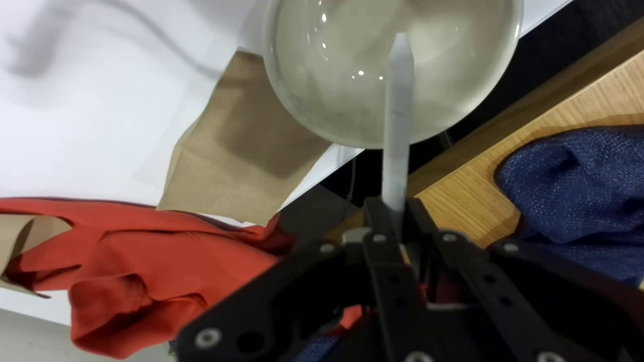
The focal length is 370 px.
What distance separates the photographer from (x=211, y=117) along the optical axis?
0.287m

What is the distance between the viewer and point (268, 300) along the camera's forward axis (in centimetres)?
9.5

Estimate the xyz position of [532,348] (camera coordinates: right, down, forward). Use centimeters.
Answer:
(4.1, 3.3, 7.2)

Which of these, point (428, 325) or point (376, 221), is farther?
point (376, 221)

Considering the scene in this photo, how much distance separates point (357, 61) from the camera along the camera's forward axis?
25.5cm

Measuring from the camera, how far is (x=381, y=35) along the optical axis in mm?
245

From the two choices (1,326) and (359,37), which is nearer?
(359,37)

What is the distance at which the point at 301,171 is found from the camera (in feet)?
1.106

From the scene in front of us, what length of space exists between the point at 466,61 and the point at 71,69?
0.862 feet

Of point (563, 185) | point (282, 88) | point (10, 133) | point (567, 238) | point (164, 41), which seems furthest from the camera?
point (567, 238)

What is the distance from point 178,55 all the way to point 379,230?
0.195m

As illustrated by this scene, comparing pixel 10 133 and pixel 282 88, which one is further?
pixel 10 133

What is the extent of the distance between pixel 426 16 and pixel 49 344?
24.02 inches

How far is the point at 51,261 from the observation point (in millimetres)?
366

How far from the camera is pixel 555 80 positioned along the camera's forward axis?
31.9 centimetres

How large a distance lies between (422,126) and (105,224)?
0.294 metres

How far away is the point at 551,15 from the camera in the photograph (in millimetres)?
258

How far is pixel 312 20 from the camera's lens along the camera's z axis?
0.228m

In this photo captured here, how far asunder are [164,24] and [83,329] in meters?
0.271

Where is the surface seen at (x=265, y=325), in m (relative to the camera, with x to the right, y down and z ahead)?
(-0.014, 0.035, 0.089)

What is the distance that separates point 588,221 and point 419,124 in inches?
9.09

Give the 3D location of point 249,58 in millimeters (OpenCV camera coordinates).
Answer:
(-52, -85, 255)

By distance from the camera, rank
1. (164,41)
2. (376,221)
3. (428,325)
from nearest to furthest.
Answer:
1. (428,325)
2. (376,221)
3. (164,41)
